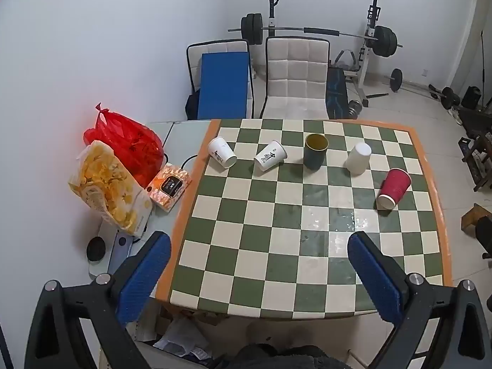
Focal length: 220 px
Query: Moving sideways, through which edge could the snack bag seen at (102, 182) leave the frame only after the longer trip: right or left?
Result: Right
Query: If the frame stays fixed, which way must the picture move to put the red plastic bag seen at (137, 147) in the centre, left or right?
Result: Right
Query: Swinging the camera left or right would put the red plastic bag seen at (137, 147) farther from the centre of view. Which is it?
Result: Right
Query: If a robot misplaced the plain white cup seen at (218, 148) onto the dark green cup seen at (316, 145)'s location, which direction in the image fixes it, right or left?
Result: Left
